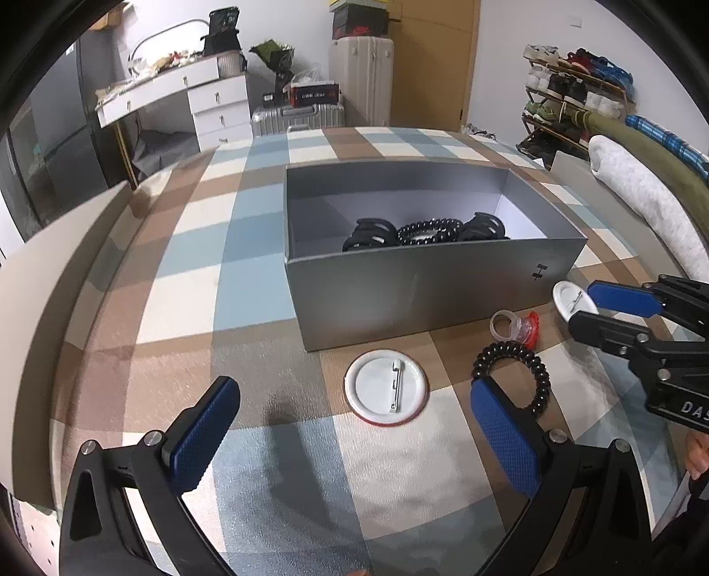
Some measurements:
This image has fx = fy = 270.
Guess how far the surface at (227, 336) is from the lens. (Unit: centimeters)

14.9 cm

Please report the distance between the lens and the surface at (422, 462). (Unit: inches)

4.2 in

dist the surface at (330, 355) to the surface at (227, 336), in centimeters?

6.3 cm

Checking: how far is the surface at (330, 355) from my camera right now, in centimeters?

14.4 cm

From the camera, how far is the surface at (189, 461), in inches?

2.4 in

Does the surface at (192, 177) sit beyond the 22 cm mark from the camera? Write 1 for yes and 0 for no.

1

